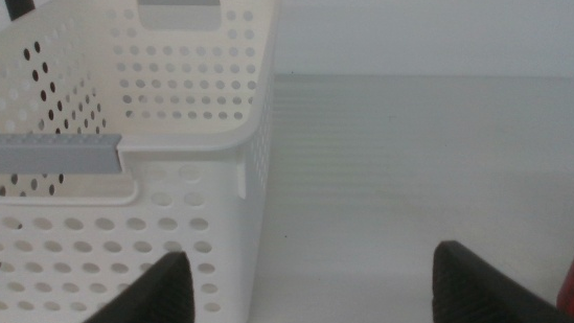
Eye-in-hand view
The camera sees point column 44, row 215 at a depth of 241 mm.
In camera coordinates, point column 53, row 25 has a depth of 378 mm.
Along the camera's viewing axis, point column 266, row 75 is 267 mm out.
Depth comparison of point column 466, row 234 and point column 106, row 109: the farther is point column 106, row 109.
Taking depth into account, point column 466, row 234 and point column 121, row 309 are 319 mm apart.
In this image, the depth of point column 525, row 319 is roughly 79 mm.
Point column 121, row 309 appears at a camera distance of 88 mm.
